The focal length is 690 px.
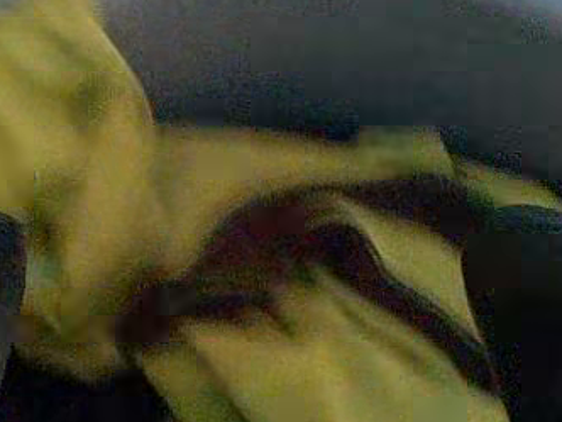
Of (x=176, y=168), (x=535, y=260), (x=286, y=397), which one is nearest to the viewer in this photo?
(x=535, y=260)

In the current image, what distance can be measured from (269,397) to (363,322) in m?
0.05

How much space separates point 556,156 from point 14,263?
0.27 m

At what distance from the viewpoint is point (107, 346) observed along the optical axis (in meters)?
0.22

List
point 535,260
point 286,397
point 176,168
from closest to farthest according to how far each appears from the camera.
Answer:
point 535,260 < point 286,397 < point 176,168

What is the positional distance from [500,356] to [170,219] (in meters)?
0.17

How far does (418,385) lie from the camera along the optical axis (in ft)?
0.71

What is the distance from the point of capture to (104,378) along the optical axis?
220 millimetres

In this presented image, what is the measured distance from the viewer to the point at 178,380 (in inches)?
8.15

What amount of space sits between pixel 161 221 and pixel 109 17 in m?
0.09

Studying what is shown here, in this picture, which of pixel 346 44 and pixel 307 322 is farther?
pixel 346 44

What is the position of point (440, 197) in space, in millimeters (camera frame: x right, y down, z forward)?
(61, -5, 270)

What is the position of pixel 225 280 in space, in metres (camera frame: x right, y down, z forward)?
(-0.019, 0.023, 0.229)

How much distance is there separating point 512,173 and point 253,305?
0.515 feet

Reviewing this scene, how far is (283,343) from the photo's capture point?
21.2cm

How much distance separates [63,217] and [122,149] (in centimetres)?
3.2

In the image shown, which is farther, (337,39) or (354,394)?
(337,39)

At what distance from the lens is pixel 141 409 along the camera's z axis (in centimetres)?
21.5

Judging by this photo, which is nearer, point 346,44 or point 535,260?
point 535,260

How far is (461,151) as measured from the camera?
329mm

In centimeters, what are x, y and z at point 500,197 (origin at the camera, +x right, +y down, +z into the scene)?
(8.2, -0.5, 26.9)

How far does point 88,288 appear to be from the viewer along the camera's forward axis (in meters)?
0.21

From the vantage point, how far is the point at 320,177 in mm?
265
